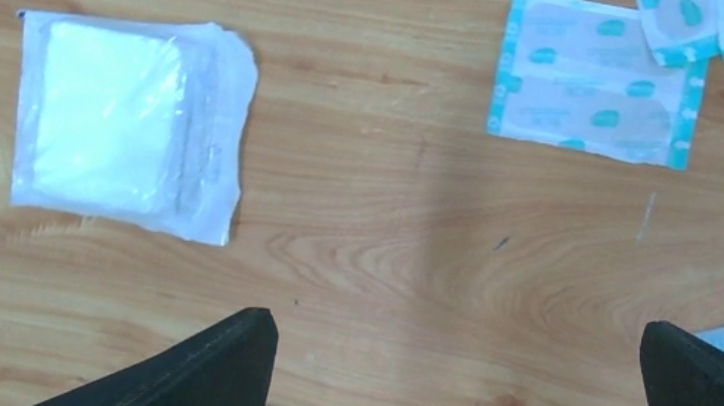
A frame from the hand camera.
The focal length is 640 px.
* **jaw tips to the gauze pack @ 587,96 forward along the tool axis:** 148mm
* **sideways alignment to the gauze pack @ 587,96:** right by 54mm
